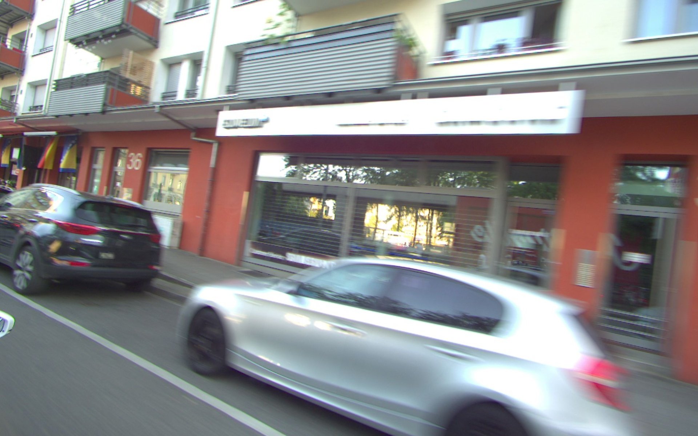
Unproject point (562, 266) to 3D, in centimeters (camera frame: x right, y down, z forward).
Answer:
(359, 63, 607)

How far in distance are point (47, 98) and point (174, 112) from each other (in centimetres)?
1092

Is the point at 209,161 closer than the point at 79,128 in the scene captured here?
Yes

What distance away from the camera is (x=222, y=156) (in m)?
10.5

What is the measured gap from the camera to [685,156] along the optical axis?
5482mm

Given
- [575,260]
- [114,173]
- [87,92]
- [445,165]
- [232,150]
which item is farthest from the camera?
[114,173]

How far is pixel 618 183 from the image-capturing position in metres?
6.11

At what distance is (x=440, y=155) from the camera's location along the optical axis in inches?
288

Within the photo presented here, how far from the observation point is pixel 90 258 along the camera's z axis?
17.5 ft

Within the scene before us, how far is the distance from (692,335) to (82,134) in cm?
1937

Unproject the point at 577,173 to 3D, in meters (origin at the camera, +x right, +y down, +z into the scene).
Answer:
(3.83, -0.89, 6.05)

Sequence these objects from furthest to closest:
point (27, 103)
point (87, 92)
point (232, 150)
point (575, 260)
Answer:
point (27, 103) → point (87, 92) → point (232, 150) → point (575, 260)

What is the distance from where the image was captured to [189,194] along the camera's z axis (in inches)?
436

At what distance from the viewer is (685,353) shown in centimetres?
520

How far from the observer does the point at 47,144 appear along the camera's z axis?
16681 mm

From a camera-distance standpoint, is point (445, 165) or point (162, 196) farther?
point (162, 196)

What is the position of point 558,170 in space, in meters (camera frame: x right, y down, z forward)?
(4.09, -1.09, 7.06)

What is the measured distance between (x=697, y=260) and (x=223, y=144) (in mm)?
10604

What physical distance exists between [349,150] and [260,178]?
9.55 feet

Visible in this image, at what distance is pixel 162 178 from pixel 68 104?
3.79 m

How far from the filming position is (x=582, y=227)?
5.96m

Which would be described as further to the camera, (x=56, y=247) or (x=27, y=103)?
(x=27, y=103)

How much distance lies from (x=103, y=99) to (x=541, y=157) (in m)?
12.6
